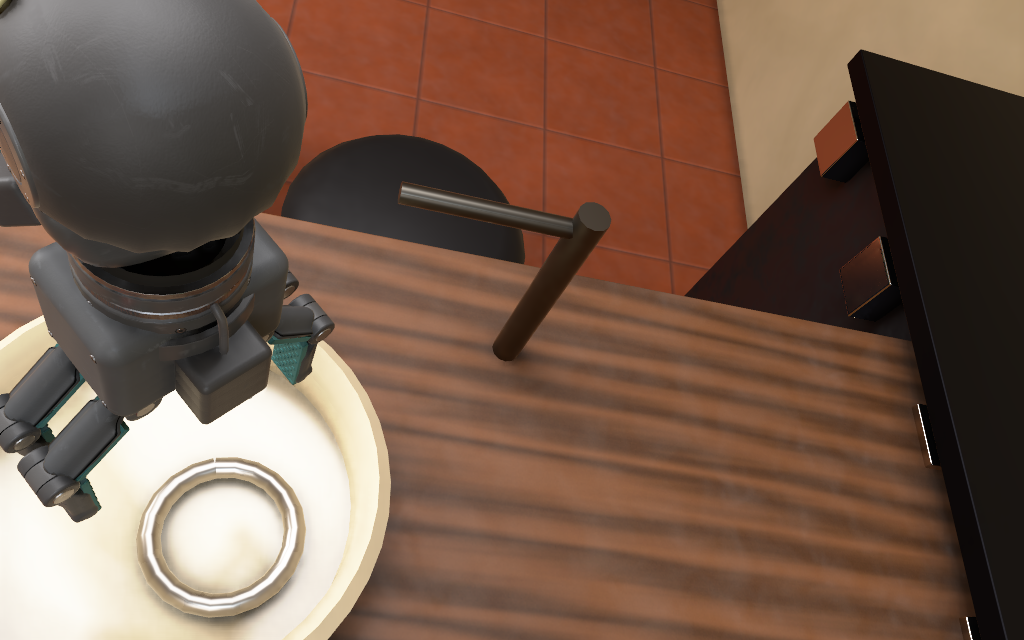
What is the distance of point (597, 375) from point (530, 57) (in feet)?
5.678

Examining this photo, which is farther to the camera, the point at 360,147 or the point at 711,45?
the point at 711,45

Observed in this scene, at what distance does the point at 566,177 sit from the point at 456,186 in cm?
78.9

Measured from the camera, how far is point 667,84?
2.493 metres

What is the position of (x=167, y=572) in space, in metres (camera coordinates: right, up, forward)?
(-0.237, -0.173, 0.589)

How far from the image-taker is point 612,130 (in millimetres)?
2334

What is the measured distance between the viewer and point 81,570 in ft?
1.928

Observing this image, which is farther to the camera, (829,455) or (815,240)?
(815,240)

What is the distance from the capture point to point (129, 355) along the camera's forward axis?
305mm

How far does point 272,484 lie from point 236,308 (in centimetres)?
34.0

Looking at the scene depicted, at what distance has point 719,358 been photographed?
0.880 meters

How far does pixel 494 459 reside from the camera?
2.464ft

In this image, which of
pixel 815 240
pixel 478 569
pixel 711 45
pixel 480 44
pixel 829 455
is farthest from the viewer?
pixel 711 45

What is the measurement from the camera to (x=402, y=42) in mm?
2249

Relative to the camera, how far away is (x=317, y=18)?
219.7 centimetres

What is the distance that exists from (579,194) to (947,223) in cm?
123.7

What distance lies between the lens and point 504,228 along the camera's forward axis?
1.453 metres

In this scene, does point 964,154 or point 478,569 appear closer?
point 478,569

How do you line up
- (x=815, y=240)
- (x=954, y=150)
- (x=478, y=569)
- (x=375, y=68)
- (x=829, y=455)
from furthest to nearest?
(x=375, y=68), (x=815, y=240), (x=954, y=150), (x=829, y=455), (x=478, y=569)

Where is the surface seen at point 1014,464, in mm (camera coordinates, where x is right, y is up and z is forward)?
(508, -146, 868)

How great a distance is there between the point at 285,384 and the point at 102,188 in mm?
485

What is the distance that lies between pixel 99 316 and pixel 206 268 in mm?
47

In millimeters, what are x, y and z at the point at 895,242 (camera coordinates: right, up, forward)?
(447, 90, 1001)
